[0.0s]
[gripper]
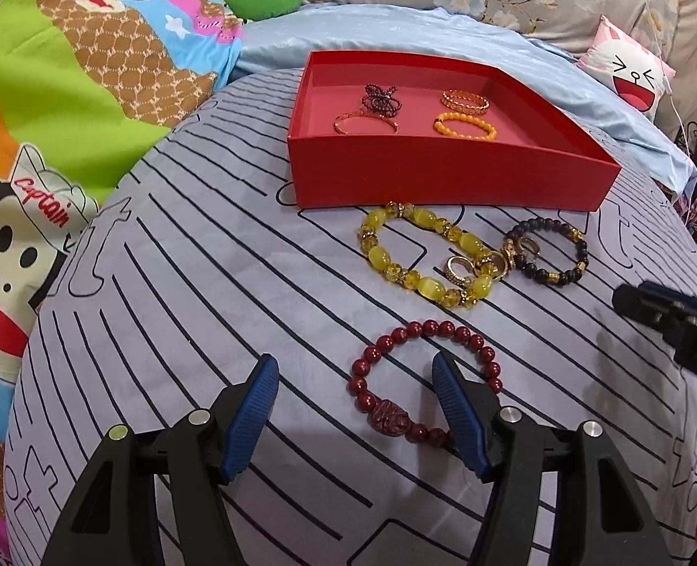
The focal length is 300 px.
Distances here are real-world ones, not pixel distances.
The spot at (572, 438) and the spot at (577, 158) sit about 6.8 inches from each other.
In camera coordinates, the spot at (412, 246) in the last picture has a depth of 6.5 inches.
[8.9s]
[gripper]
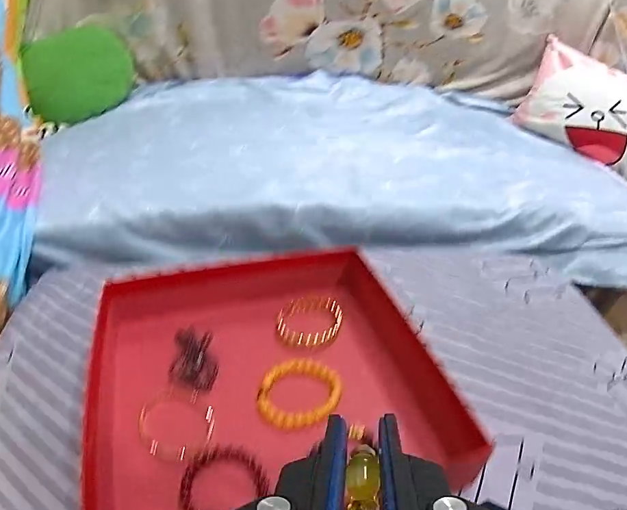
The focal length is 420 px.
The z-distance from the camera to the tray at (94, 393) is 10.0 inches.
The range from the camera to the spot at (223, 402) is 11.8 inches.
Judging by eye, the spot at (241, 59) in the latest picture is 44.3 inches from the camera.
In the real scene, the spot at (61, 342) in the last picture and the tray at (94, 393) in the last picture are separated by 5.0 inches, point to point.
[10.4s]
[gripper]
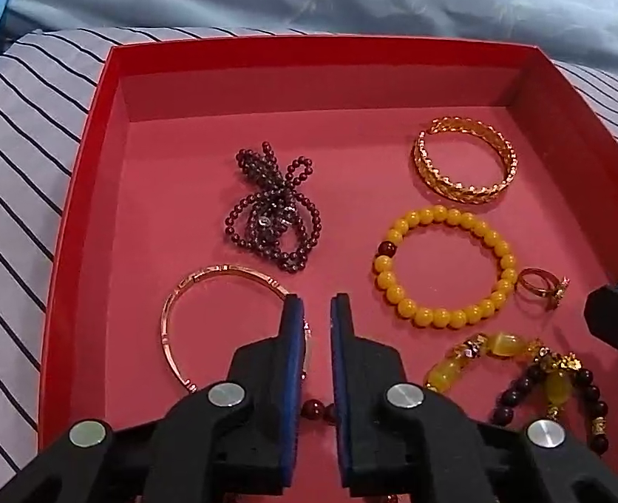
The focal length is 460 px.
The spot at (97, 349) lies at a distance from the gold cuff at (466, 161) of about 7.9 inches.
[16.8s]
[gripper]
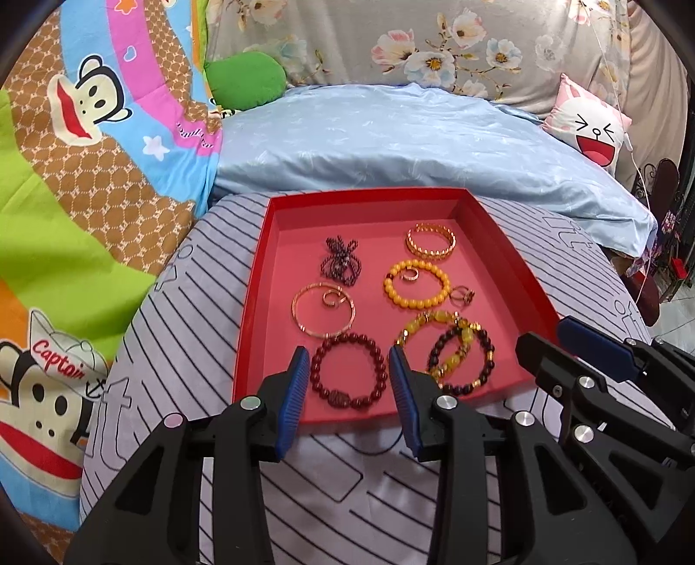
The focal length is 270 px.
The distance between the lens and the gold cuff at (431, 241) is 11.8 inches.
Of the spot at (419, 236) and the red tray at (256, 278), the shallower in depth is the red tray at (256, 278).
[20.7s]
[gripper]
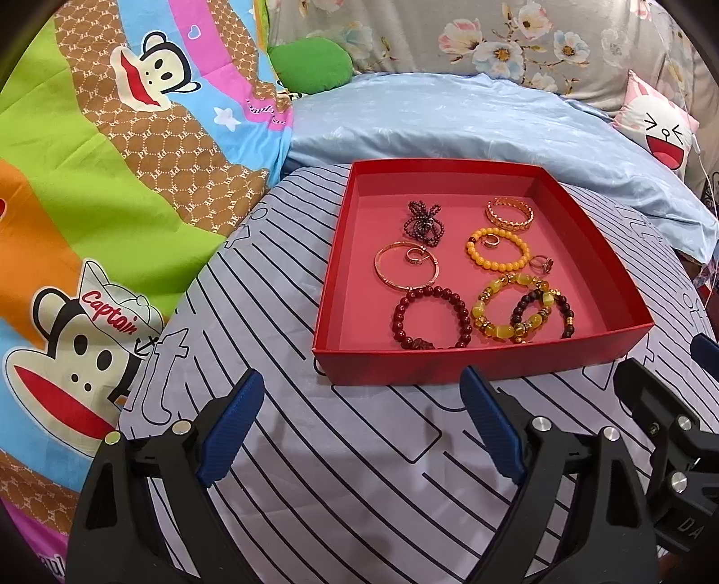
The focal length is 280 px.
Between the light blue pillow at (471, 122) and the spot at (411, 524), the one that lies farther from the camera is the light blue pillow at (471, 122).
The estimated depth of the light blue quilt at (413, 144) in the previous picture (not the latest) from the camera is 17.5 inches.
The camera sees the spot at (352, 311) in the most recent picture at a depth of 8.5 inches.
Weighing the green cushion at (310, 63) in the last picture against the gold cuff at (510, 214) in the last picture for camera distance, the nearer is the gold cuff.
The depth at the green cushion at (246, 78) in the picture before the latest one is 28.1 inches.
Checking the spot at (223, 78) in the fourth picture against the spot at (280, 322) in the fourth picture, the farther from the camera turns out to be the spot at (223, 78) in the fourth picture.
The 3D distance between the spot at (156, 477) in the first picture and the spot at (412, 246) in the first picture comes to 6.9 inches.
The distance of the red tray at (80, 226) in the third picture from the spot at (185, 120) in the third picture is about 4.0 inches.
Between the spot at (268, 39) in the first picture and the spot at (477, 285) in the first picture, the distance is 21.5 inches.
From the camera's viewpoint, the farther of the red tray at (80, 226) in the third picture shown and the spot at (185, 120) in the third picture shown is the spot at (185, 120) in the third picture shown.
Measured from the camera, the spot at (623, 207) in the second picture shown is 26.3 inches away.
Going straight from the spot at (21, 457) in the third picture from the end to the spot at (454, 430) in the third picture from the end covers 6.0 inches.
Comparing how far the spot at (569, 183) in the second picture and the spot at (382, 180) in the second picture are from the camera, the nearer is the spot at (382, 180) in the second picture.
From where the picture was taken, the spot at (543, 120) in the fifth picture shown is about 18.7 inches away.
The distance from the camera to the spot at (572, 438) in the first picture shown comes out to 2.4 inches.
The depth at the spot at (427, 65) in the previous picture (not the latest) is 31.8 inches.
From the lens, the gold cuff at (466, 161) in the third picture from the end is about 9.1 inches away.
